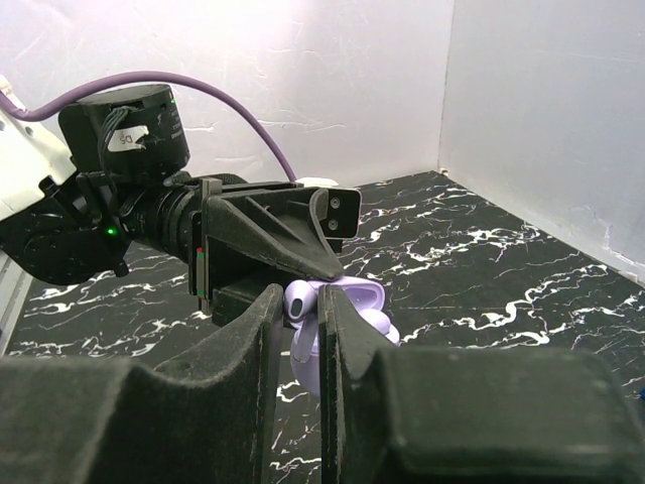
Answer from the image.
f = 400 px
<question>Who is nearer to the camera, the surface at (429, 270) or the small lavender earbud at (300, 299)? Tell me briefly.</question>
<answer>The small lavender earbud at (300, 299) is closer.</answer>
<question>Who is nearer to the camera, the surface at (630, 174) or the surface at (375, 185)? Tell me briefly.</question>
<answer>The surface at (630, 174) is closer.</answer>
<question>Who is nearer to the camera, the surface at (396, 285) or the surface at (209, 117)? Tell me briefly.</question>
<answer>The surface at (396, 285) is closer.</answer>
<question>Who is nearer to the camera, the surface at (303, 416) or the surface at (531, 127)? Tell me briefly.</question>
<answer>The surface at (303, 416) is closer.</answer>
<question>Not the pixel distance, the real one: how far is the surface at (303, 416) from the small lavender earbud at (300, 299) in mm? A rough figure will do. Tell me briefly.</question>
<answer>About 238 millimetres, straight-line.</answer>
<question>What's the as-the-crow-flies distance from the surface at (209, 117) to the surface at (375, 185) in mm? A rough figure will do. Tell me briefly.</question>
<answer>323 millimetres</answer>
